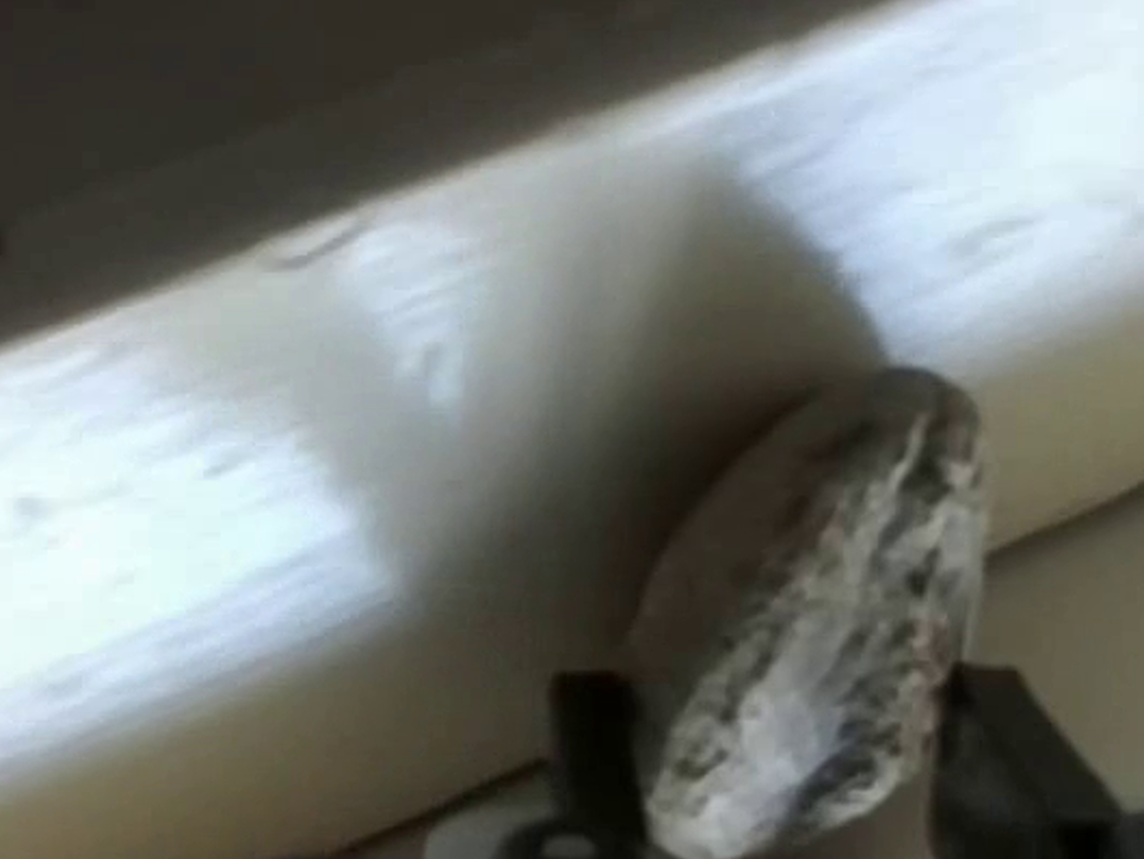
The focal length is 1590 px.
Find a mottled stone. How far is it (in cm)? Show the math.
Location: (809, 602)
Endpoints: (655, 568), (952, 663)
Apparent span = sqrt((952 - 655)^2 + (663 - 568)^2) = 312 px
Actual span ≈ 3.1 cm
Distance from the camera = focal length * actual span / apparent span = 1590 * 3.1 / 312 = 15.8 cm
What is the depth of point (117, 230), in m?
0.14
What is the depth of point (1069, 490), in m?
0.21
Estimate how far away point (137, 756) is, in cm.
17.2
